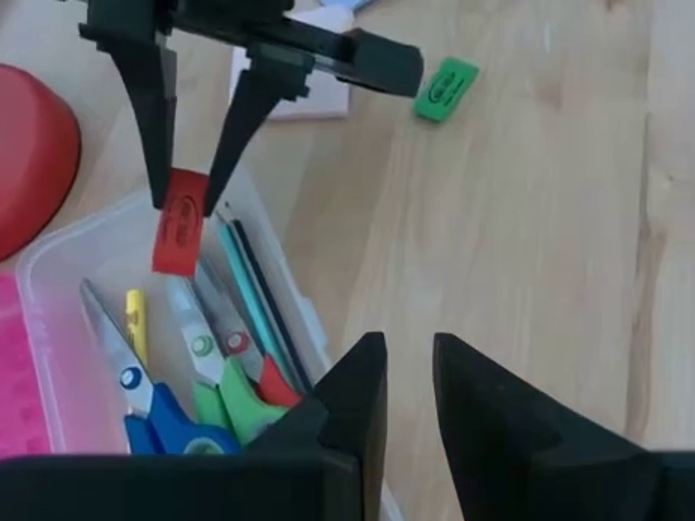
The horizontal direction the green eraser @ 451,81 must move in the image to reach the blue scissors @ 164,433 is left.
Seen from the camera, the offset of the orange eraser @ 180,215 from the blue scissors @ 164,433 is 0.2cm right, 9.7cm up and 1.4cm forward.
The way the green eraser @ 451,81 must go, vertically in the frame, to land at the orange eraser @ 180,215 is down.
